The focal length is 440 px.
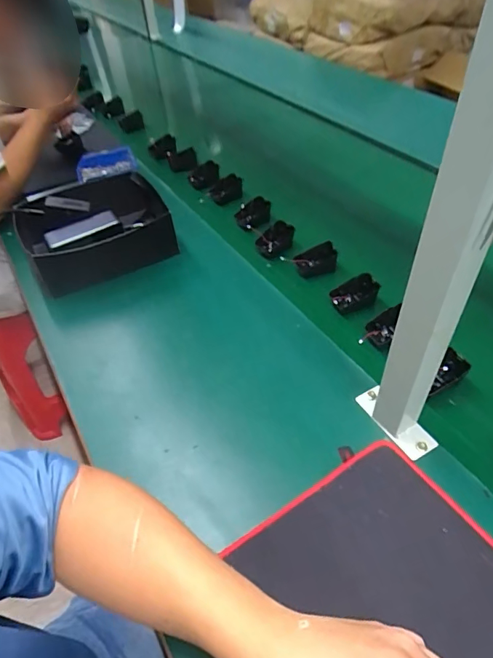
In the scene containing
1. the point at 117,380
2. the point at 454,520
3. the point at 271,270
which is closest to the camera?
the point at 454,520

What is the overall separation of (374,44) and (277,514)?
194.9cm

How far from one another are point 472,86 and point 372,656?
34.8cm

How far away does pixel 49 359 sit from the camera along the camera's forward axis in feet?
1.979

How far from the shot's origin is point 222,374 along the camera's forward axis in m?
0.603

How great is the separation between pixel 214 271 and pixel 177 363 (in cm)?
19.1

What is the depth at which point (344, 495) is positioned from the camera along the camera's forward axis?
470mm

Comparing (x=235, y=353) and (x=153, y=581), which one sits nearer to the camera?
(x=153, y=581)

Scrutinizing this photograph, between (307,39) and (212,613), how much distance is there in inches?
88.90

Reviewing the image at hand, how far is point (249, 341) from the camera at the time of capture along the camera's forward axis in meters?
0.652

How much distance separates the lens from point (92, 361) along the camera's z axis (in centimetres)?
62.5

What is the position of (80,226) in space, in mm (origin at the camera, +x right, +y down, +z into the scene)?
(-269, -165, 717)

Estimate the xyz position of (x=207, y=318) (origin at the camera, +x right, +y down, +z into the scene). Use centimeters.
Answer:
(-6.0, -1.6, 68.7)

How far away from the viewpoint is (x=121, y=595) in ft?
1.097

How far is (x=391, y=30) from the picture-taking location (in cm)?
178.6

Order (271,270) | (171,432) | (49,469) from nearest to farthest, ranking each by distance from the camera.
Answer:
(49,469)
(171,432)
(271,270)

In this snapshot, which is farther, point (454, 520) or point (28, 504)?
point (454, 520)

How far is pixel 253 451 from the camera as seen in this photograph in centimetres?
51.6

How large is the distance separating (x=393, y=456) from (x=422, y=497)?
50mm

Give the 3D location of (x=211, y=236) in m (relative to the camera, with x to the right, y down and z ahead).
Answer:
(-0.061, -0.163, 0.786)

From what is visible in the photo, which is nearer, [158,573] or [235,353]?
[158,573]

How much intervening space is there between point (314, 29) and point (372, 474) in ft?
6.828

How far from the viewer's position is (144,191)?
2.500 ft
